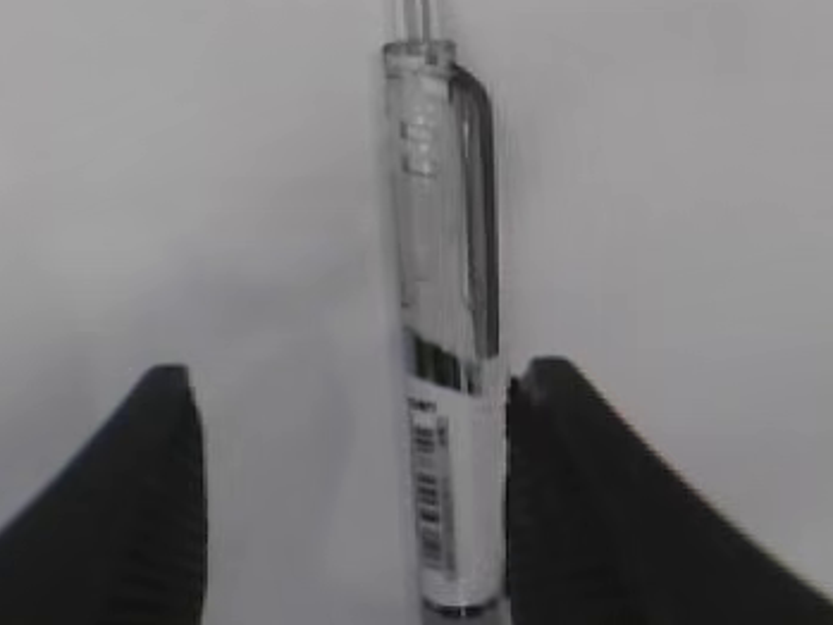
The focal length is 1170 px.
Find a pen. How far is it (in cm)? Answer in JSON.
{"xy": [440, 146], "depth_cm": 18.1}
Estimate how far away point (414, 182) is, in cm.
18.1
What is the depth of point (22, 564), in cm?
8.1
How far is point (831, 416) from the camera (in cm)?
18.9
